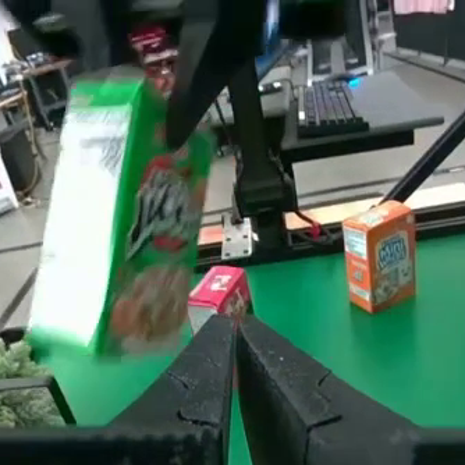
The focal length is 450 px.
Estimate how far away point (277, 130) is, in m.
1.067
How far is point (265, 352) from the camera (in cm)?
8.2
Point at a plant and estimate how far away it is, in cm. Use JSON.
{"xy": [13, 408], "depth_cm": 42.3}
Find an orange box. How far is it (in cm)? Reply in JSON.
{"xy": [377, 230], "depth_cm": 52.1}
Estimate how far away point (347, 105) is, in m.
1.146
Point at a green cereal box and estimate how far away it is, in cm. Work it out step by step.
Position in the image: (119, 255)
Edges: (101, 354), (147, 79)
Apparent size = √((147 - 101)² + (354 - 79)²) = 279 px
Physical size ≈ 11.5 cm
Distance = focal length · physical size / apparent size = 450 · 11.5 / 279 = 18.5 cm
